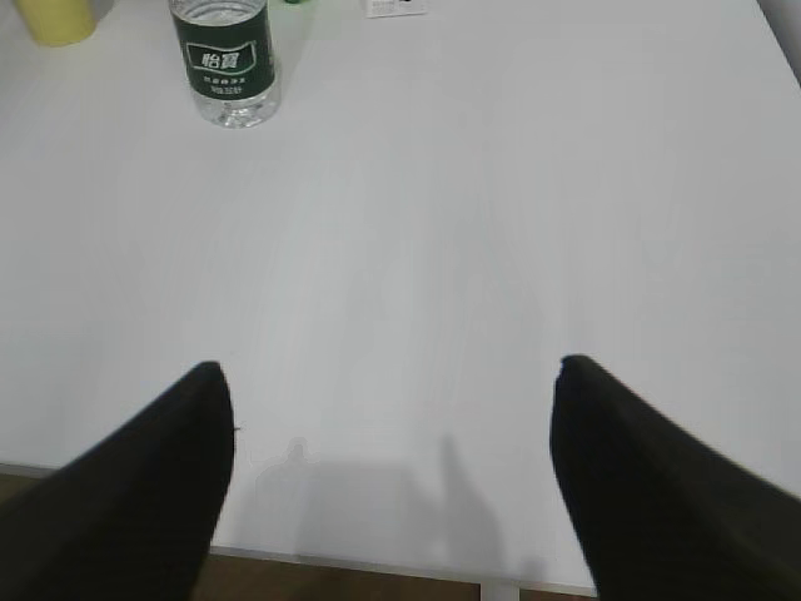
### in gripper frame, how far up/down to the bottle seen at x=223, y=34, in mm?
Up 54 millimeters.

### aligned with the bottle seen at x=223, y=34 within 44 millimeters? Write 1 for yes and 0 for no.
0

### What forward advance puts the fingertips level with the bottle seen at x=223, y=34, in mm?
281 millimeters.

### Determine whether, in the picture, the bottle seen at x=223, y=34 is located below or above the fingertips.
Above.

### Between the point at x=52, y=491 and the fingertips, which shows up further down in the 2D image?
The point at x=52, y=491.

